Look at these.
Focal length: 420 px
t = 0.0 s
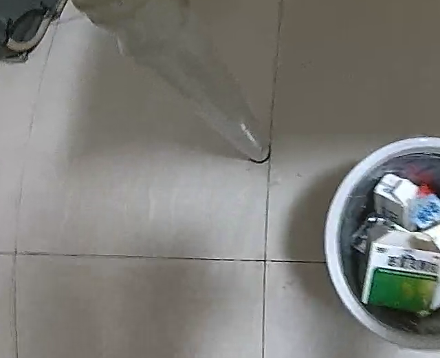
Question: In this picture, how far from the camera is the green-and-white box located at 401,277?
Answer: 42.6 centimetres

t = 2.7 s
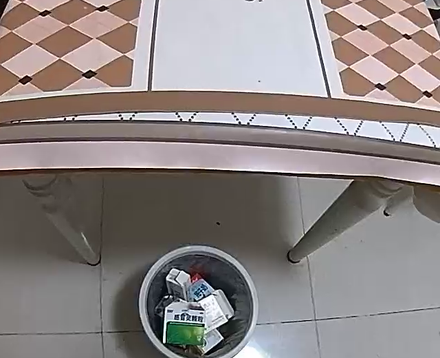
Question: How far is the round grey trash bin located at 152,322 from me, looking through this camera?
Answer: 83.1 centimetres

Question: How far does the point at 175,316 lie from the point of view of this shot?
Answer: 80.9 centimetres

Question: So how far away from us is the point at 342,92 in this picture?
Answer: 51.8 centimetres

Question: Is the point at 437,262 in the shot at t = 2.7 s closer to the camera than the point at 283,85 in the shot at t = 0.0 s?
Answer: nope

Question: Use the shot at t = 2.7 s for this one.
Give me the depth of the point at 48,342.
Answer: 97.4 centimetres

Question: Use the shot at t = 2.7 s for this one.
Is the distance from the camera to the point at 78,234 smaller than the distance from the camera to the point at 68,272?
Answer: yep

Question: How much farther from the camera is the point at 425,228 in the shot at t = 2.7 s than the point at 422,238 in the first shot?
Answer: 80.3 centimetres

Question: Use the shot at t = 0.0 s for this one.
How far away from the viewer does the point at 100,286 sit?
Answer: 80.4 centimetres

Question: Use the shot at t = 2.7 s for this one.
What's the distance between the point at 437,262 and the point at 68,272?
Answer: 113.8 centimetres

